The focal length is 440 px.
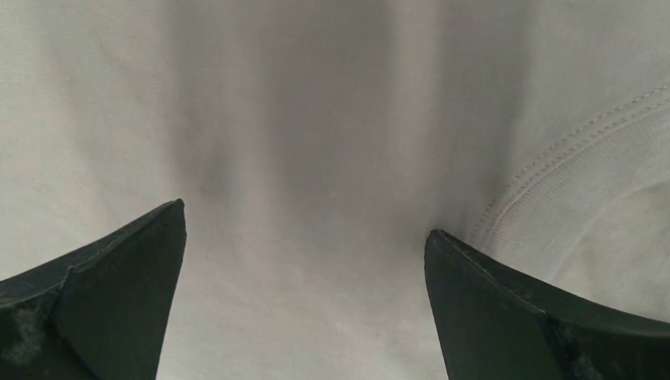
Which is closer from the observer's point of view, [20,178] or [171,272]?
[171,272]

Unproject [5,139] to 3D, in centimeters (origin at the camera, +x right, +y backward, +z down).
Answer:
(-13.0, -16.3, -2.0)

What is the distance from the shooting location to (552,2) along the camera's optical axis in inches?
4.59

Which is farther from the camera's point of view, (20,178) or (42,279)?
(20,178)

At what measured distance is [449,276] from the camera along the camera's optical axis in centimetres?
12.5

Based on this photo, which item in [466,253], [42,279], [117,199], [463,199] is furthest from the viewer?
[117,199]

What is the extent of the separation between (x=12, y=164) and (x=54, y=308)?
12.7 cm

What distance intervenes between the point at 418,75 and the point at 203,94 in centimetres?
6.9

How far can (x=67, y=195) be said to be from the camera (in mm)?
171

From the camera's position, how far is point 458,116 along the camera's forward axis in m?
0.134

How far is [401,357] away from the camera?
0.596 ft

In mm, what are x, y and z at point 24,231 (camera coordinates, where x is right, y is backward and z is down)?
(-137, -183, 19)

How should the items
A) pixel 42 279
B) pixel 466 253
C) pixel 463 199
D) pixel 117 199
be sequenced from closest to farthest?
pixel 42 279
pixel 466 253
pixel 463 199
pixel 117 199

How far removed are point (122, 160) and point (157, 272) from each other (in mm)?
57

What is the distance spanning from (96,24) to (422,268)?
139 mm

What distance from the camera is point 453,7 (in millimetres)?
121

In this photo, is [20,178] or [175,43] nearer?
[175,43]

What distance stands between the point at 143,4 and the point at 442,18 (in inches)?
3.56

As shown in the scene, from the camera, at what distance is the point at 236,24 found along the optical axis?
131 millimetres

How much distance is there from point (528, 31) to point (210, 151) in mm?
105

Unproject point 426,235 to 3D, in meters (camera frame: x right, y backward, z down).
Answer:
(0.031, -0.154, 0.016)

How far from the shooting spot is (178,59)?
5.43 inches

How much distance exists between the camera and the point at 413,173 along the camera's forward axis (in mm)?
144
